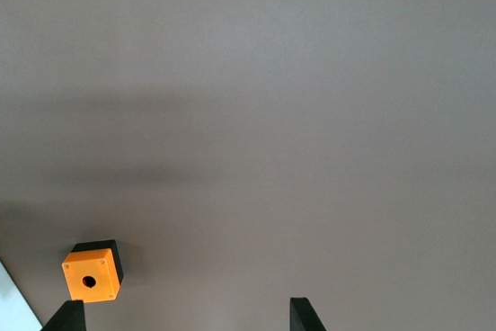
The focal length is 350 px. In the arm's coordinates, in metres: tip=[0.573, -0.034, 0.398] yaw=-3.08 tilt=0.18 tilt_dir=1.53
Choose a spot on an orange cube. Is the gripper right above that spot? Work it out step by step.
Orange cube: pixel (90, 275)
Going straight down, the gripper lands at: (205, 141)
Offset right in the image: about -0.186 m
Offset up in the image: about -0.202 m
Image right, in the arm's axes = (cos(yaw), sin(yaw)) = (cos(-3.08), sin(-3.08)) = (-0.998, -0.062)
Image up, in the arm's axes = (-sin(yaw), cos(yaw)) = (0.062, -0.998)
Move = offset right * image right + offset up * image up = -0.186 * (-0.998, -0.062) + (-0.202) * (0.062, -0.998) = (0.173, 0.213) m
New position = tip + move = (0.573, -0.034) + (0.173, 0.213) = (0.746, 0.179) m
Distance to move = sqrt(0.173^2 + 0.213^2) = 0.274 m
Lined up (within 0.02 m)? 0.274 >= 0.02, so no
